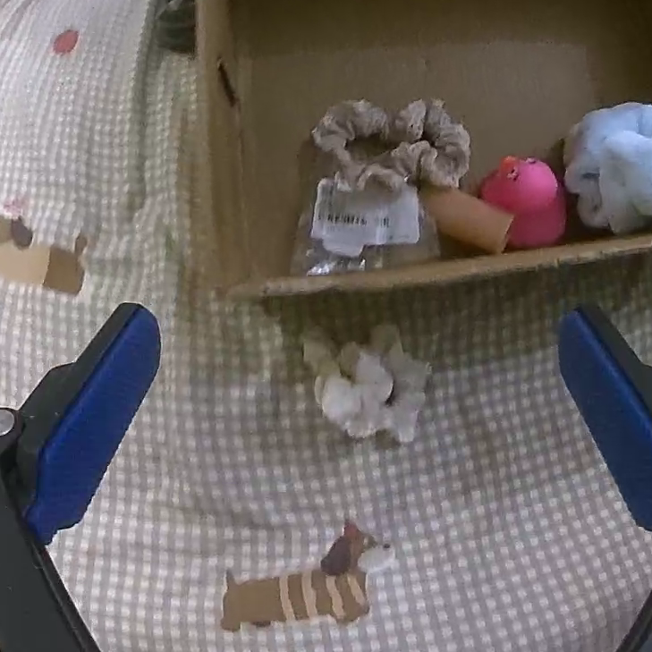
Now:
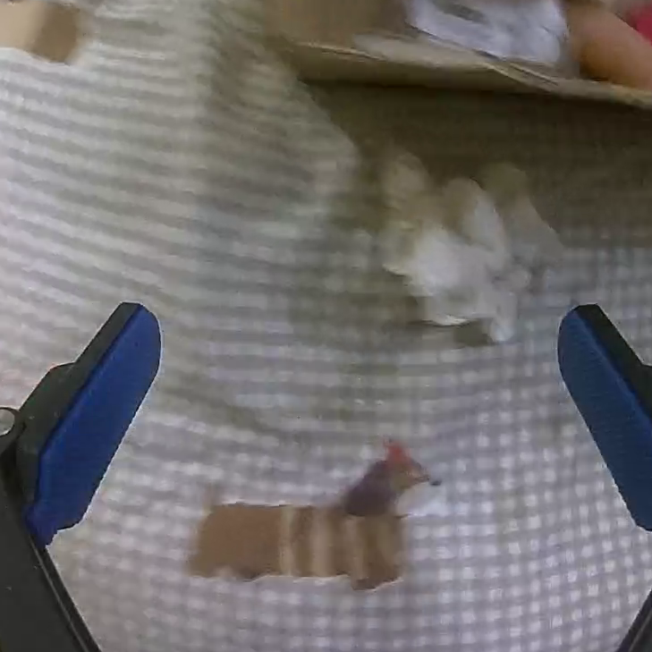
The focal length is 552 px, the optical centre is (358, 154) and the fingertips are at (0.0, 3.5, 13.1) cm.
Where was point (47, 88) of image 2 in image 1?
[61, 312]
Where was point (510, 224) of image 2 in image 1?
[390, 366]
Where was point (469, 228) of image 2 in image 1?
[357, 374]
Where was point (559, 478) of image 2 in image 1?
[477, 529]
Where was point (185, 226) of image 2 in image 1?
[178, 399]
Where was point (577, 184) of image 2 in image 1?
[448, 324]
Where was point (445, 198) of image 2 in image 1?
[342, 356]
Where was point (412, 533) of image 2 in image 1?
[375, 582]
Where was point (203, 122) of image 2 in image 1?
[176, 329]
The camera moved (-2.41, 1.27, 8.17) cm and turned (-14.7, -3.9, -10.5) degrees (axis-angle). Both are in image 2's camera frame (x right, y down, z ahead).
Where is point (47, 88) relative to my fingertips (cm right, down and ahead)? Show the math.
Match in image 1: (61, 312)
Lens distortion: too large to triangulate
Estimated depth ~ 17.6 cm
Right of the camera ~ -11.3 cm
Down from the camera ~ -2.4 cm
Offset = (right, down, depth) - fingertips = (-11.3, -2.4, 17.6) - (0.0, 3.5, 13.1) = (-11.3, -5.9, 4.5) cm
Between the fingers? no
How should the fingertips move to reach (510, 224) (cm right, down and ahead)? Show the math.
Match in image 1: (390, 366)
Lens distortion: small
Corrected for the turn = (390, 366) rotated by (14.7, 3.9, 10.5) degrees = (400, 222)
Shift in x = 400 - 510 = -110 px
Pixels from centre = 400 - 358 = 42 px
Depth = (focal length * move right - pixels from centre * move ahead) / shift = (552 * (-2.41) - 42 * 8.17) / (-110) = (-1330.32 - 343.14) / (-110) = -1673.46 / (-110) = 15.2 cm
Right of the camera = (x - centre x) * depth / focal length = (510 - 358) * 15.2 / 552 = 4.2 cm
Down from the camera = (y - centre y) * depth / focal length = (224 - 154) * 15.2 / 552 = 1.9 cm
Offset = (right, down, depth) - fingertips = (4.2, 1.9, 15.2) - (0.0, 3.5, 13.1) = (4.2, -1.6, 2.1) cm
Between the fingers? no
